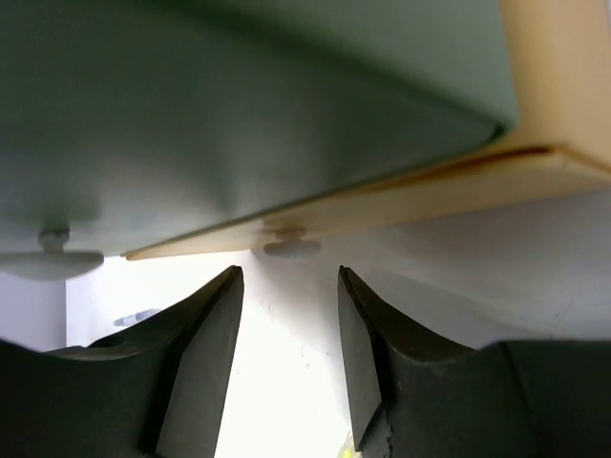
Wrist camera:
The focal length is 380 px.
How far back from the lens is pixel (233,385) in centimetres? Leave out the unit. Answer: 25.2
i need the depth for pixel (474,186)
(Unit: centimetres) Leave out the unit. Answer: 7.1
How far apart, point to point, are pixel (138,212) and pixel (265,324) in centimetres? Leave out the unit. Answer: 15.4
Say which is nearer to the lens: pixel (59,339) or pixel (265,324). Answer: pixel (265,324)
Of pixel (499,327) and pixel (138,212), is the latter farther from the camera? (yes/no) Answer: no
